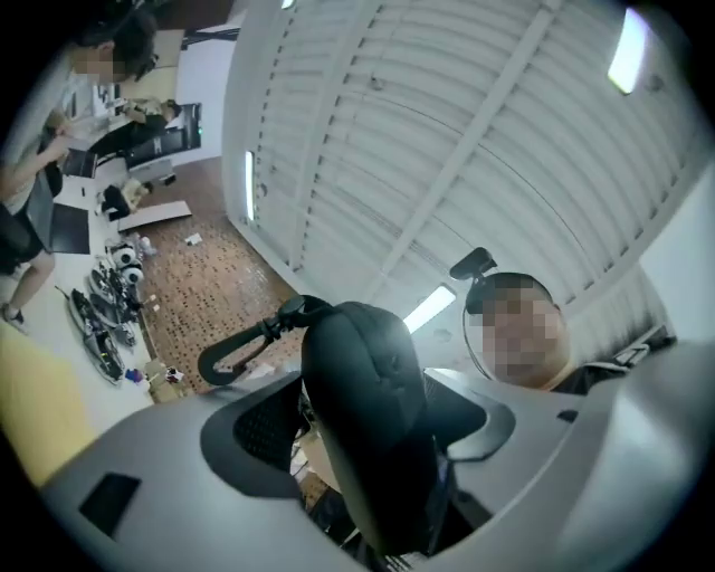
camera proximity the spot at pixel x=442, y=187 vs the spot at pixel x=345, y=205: spot at pixel x=442, y=187
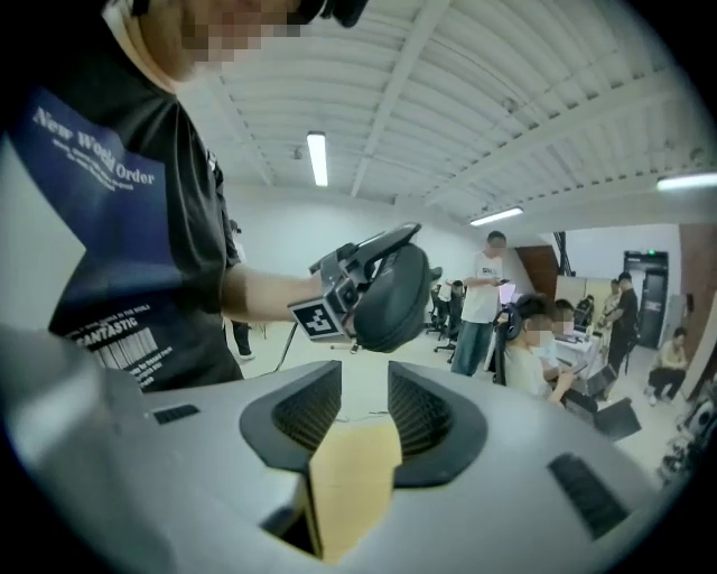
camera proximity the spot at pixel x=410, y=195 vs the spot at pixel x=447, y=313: spot at pixel x=447, y=313
